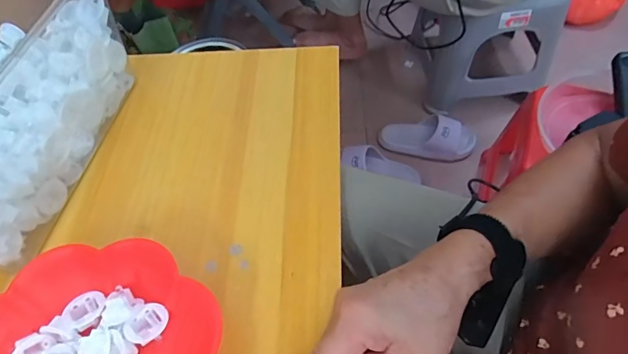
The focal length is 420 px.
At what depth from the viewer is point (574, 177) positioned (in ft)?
1.06

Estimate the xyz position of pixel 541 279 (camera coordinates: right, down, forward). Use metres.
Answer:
(0.200, 0.090, 0.365)

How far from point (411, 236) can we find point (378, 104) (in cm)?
74.9

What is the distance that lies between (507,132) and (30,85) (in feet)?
2.86

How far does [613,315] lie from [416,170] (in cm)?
77.5

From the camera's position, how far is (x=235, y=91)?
1.554 feet

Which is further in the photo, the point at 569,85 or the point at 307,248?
the point at 569,85

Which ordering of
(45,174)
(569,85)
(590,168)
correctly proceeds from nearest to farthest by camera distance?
(590,168)
(45,174)
(569,85)

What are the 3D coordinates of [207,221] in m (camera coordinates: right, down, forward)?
(-0.099, 0.041, 0.387)

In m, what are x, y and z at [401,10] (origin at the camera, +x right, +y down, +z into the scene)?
(0.240, -0.455, 1.139)

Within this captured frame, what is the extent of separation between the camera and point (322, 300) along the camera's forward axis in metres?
0.34

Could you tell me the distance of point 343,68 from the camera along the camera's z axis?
3.632 feet

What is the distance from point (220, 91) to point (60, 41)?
17.3 cm

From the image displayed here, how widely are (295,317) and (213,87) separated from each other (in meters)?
0.28

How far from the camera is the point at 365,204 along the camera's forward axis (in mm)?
404

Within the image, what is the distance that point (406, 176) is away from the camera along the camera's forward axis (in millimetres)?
990

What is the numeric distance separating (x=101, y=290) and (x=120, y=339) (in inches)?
1.92

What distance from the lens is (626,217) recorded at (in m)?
0.25

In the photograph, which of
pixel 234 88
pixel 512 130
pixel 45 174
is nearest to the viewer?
pixel 45 174

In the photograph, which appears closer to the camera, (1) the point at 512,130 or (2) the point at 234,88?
(2) the point at 234,88

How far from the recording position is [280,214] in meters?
0.38

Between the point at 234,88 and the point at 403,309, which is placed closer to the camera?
the point at 403,309

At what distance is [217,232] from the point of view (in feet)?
1.24
